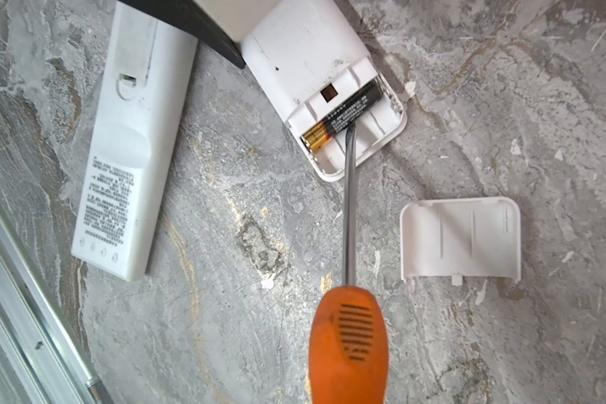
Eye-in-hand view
> the depth at the aluminium rail? Answer in millimeters.
249 mm
> Check whether the width of the white cover plate is under 70 mm.
yes
> Give me the longest visible dimension of the white cover plate. Answer in millimeters.
58 mm
> When you look at this photo, can you tell me which of the two, the screwdriver or the battery, is positioned farther away from the camera that took it?
the battery
